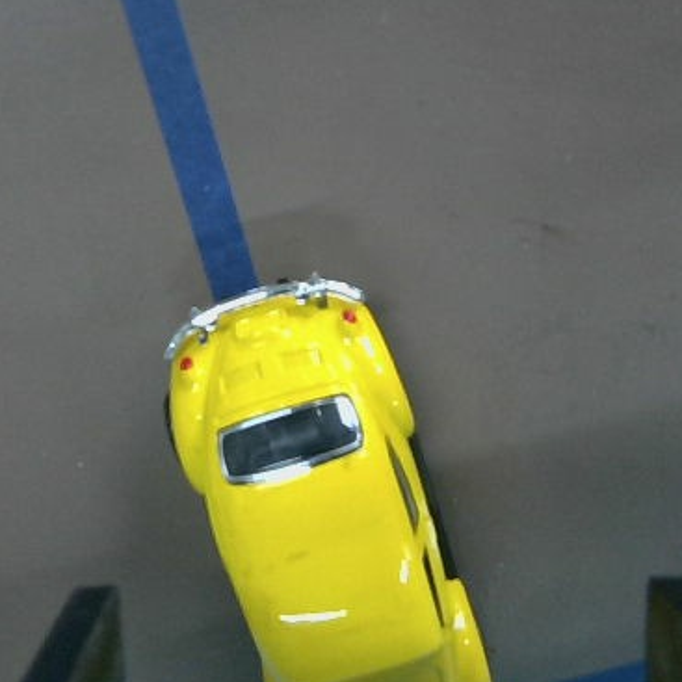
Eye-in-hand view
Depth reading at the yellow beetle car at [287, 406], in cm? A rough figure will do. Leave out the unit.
15
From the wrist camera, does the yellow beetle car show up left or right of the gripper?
left
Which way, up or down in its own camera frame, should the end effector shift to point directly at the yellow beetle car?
up
